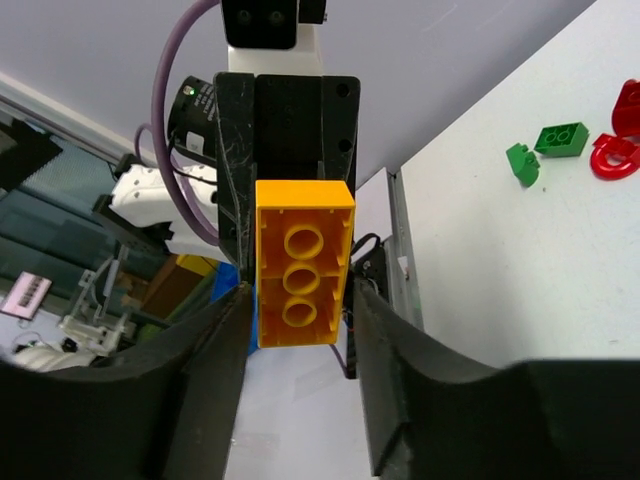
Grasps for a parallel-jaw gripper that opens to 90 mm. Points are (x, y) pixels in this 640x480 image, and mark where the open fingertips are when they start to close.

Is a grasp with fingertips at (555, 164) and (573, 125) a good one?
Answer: Yes

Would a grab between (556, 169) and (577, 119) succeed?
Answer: Yes

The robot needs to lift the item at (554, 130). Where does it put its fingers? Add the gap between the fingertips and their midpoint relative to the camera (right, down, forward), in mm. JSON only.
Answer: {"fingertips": [[550, 173], [577, 116]], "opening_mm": 78, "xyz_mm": [295, -122, 469]}

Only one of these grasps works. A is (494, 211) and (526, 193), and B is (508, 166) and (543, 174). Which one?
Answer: B

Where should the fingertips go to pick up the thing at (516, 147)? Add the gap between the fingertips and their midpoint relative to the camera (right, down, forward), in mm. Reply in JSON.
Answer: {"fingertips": [[521, 191], [535, 145]], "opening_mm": 69, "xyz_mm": [265, -99, 495]}

